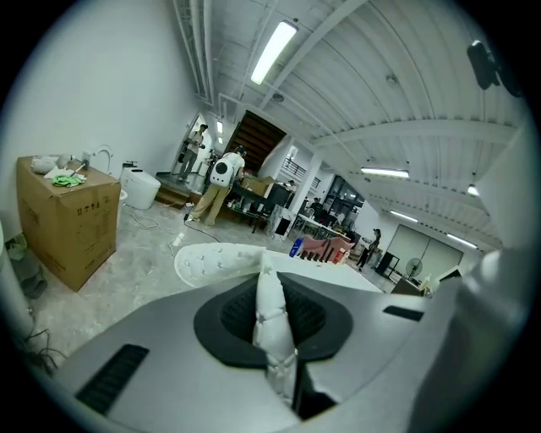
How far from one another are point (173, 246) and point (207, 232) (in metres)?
0.718

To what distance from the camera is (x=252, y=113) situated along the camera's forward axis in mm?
2769

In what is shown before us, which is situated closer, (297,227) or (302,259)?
(302,259)

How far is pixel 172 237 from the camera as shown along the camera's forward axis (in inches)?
53.71

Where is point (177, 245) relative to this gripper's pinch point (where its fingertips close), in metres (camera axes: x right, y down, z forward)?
(-1.079, 0.330, 1.175)

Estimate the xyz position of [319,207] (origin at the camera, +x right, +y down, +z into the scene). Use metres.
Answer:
(1.808, -0.191, 4.343)

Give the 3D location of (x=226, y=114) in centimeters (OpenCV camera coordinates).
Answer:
(-125.4, -295.4, 317.8)

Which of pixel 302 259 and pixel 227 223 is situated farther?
pixel 227 223

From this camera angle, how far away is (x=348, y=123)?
1.931 m

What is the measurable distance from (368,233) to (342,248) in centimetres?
485.9

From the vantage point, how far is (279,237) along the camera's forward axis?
3.143 metres

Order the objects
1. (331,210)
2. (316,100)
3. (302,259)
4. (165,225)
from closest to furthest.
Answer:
(302,259) < (165,225) < (316,100) < (331,210)

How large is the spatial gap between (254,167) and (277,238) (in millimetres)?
2847

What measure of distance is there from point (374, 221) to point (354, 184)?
2203 millimetres

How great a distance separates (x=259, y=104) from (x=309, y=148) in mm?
1720

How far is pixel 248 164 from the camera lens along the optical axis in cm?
446.1

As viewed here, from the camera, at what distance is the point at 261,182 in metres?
3.165

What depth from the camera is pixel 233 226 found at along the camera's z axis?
8.994 feet

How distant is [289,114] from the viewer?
8.242ft

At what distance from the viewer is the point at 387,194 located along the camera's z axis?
3622 millimetres

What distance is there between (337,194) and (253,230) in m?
3.758

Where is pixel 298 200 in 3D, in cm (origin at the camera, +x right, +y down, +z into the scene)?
(84.3, -36.7, 353.5)

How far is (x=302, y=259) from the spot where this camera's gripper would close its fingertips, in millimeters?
1148

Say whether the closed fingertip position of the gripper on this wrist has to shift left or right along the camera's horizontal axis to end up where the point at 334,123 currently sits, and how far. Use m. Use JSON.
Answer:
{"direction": "right", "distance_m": 1.325}

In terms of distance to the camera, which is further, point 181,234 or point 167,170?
point 167,170

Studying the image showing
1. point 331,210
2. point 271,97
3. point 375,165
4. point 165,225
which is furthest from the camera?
point 331,210

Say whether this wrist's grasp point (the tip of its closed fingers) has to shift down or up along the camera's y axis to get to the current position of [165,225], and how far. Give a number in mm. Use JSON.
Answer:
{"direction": "down", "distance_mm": 120}
